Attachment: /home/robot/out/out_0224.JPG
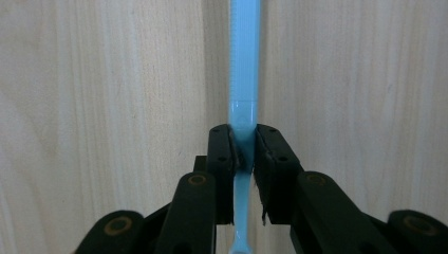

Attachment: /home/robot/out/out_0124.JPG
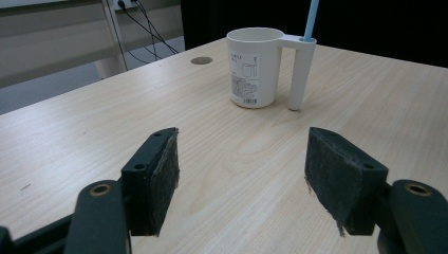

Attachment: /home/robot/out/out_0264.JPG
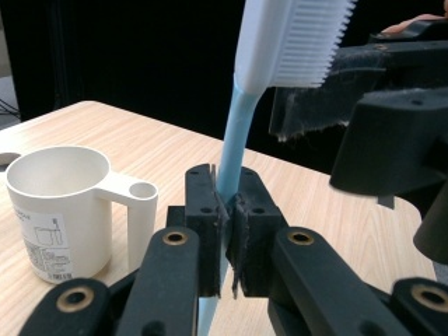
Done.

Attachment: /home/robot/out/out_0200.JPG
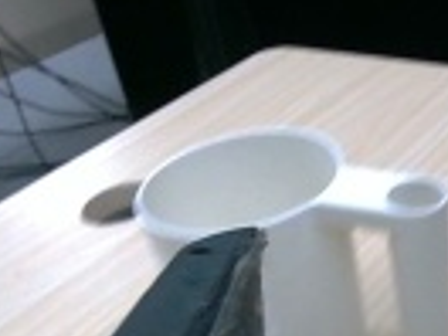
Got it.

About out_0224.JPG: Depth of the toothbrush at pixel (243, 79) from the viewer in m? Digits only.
0.082
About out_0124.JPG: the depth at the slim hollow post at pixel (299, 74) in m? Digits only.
0.289
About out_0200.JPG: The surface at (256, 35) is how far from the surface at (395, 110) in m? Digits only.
0.966
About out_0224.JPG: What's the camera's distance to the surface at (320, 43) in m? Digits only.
0.119
